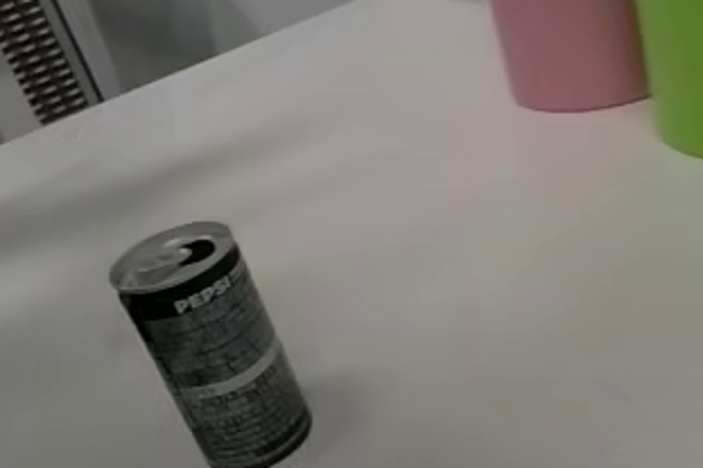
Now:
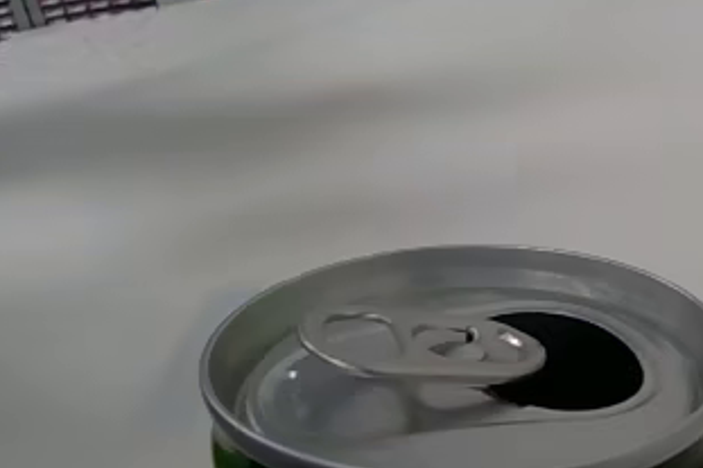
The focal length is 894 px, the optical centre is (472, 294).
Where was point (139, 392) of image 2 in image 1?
[102, 337]
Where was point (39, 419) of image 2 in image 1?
[55, 361]
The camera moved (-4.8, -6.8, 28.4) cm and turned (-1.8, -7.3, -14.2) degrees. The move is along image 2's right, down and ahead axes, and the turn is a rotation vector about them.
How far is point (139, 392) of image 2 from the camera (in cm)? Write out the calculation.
In image 1: (102, 337)
Lens distortion: small
With the camera's turn undone = (102, 337) rotated by (1.8, 7.3, 14.2) degrees = (232, 233)
Shift in y = 233 - 392 = -159 px
Pixels from centre = 233 - 294 = -61 px
Depth = (focal length * move down - pixels from centre * move ahead) / shift = (894 * (-6.8) - (-61) * 28.4) / (-159) = (-6079.2 - (-1732.4)) / (-159) = -4346.8 / (-159) = 27.3 cm
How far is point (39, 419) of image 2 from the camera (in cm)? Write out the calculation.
In image 1: (55, 361)
Lens distortion: small
With the camera's turn undone = (55, 361) rotated by (1.8, 7.3, 14.2) degrees = (186, 245)
Shift in y = 245 - 419 = -174 px
Pixels from centre = 245 - 294 = -49 px
Depth = (focal length * move down - pixels from centre * move ahead) / shift = (894 * (-6.8) - (-49) * 28.4) / (-174) = (-6079.2 - (-1391.6)) / (-174) = -4687.6 / (-174) = 26.9 cm
